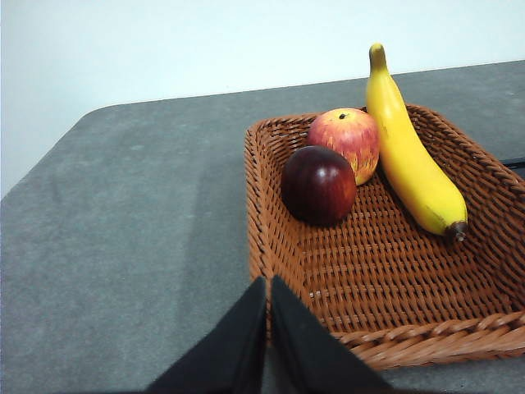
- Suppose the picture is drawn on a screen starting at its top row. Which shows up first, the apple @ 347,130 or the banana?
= the apple
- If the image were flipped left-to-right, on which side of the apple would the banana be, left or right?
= left
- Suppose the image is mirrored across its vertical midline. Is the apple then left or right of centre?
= left
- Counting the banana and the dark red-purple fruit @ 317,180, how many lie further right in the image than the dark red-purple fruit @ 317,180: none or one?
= one
